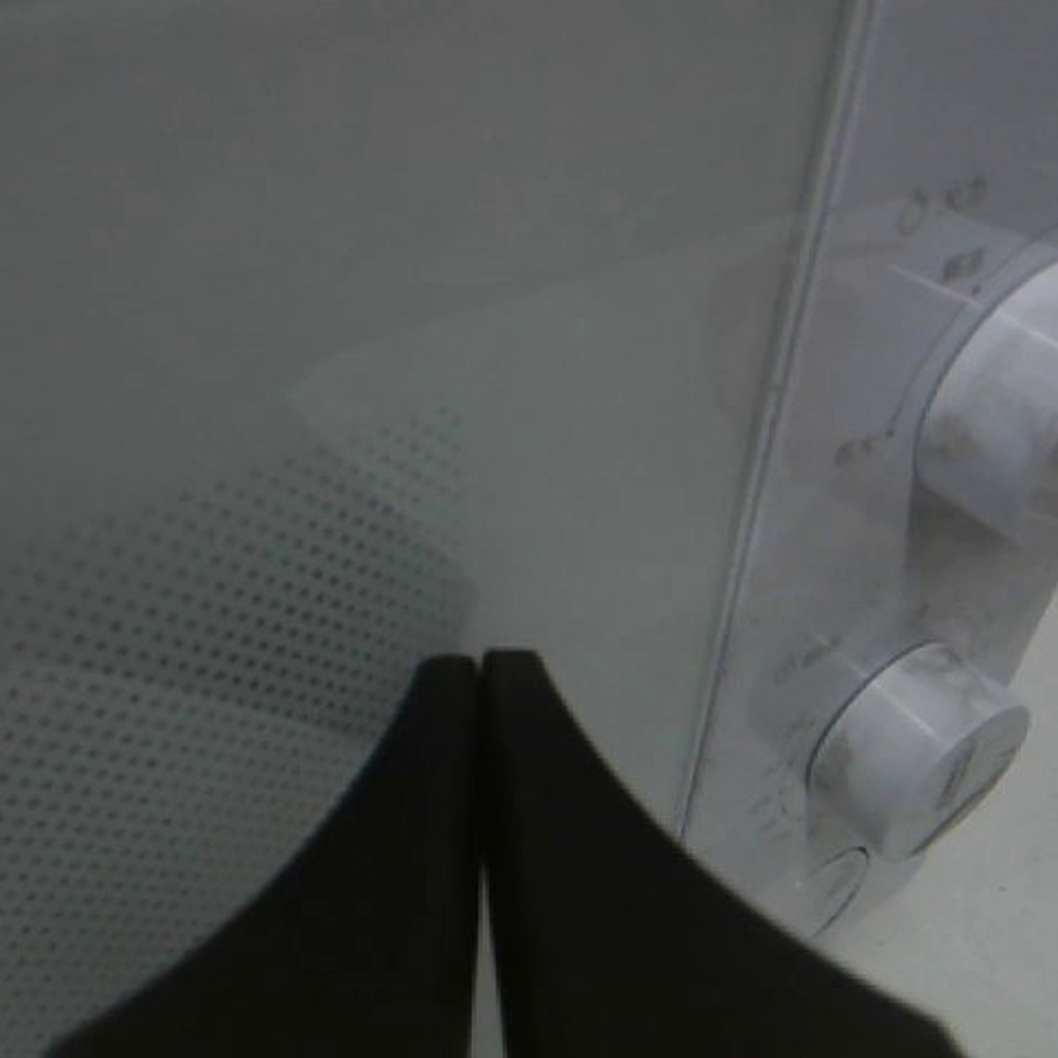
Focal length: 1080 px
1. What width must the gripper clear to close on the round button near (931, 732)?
Roughly 1.3 inches
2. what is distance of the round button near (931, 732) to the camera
Roughly 7.0 inches
